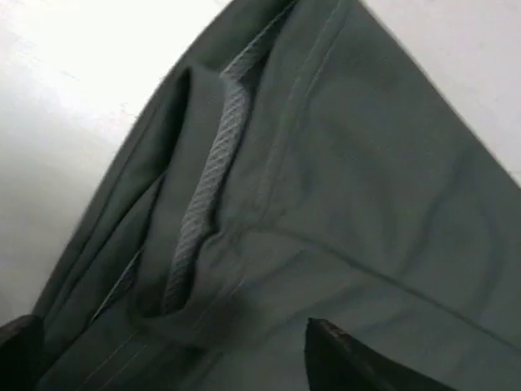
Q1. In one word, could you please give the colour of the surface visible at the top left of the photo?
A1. White

Q2. Estimate how far the shirt at pixel 335,220 sits to the left or right of the gripper tips.
A2. 6.4 centimetres right

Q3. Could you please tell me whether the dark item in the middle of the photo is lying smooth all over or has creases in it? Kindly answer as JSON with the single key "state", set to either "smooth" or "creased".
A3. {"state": "creased"}

Q4. Would the hand remain short of the shirt at pixel 335,220 following a 3 centimetres forward move along its axis? (Y/N)
A4. Y

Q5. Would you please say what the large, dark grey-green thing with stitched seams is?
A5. A piece of clothing

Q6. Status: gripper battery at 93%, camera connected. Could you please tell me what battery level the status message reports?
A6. The gripper battery is at 93%.

